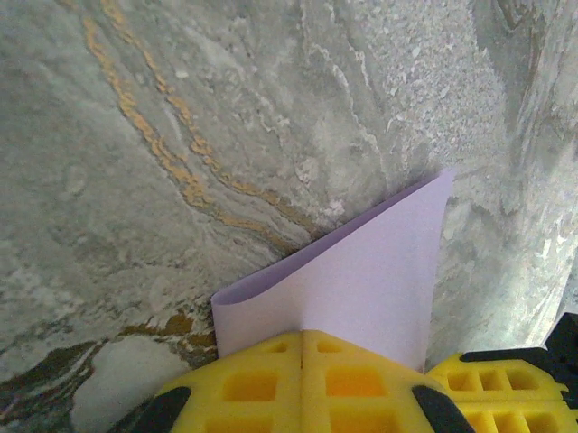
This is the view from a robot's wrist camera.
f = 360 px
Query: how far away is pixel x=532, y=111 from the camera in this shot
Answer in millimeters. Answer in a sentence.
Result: Pixel x=532, y=111 sits 182 mm from the camera.
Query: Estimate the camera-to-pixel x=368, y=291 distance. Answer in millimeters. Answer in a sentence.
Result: The estimated depth of pixel x=368, y=291 from the camera is 110 mm.
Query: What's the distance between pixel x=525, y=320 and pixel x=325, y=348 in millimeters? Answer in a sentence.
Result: The actual distance between pixel x=525, y=320 and pixel x=325, y=348 is close to 355 mm.
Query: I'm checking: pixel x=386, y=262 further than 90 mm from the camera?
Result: Yes
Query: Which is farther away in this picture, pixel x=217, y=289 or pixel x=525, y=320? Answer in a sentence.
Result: Of pixel x=217, y=289 and pixel x=525, y=320, the one farther from the camera is pixel x=525, y=320.
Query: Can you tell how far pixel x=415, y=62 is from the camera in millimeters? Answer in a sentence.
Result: The distance between the lens and pixel x=415, y=62 is 97 mm.
